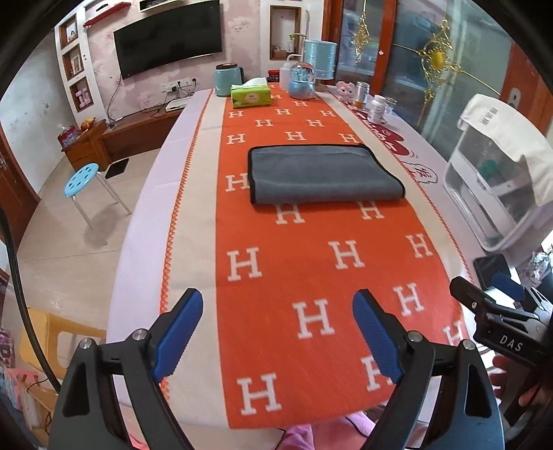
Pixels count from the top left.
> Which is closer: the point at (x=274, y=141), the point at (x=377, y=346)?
the point at (x=377, y=346)
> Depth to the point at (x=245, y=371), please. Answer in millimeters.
207 mm
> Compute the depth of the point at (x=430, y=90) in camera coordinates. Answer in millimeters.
501 mm
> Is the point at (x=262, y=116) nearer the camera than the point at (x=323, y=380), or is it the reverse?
the point at (x=323, y=380)
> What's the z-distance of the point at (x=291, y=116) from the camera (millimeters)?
584 mm
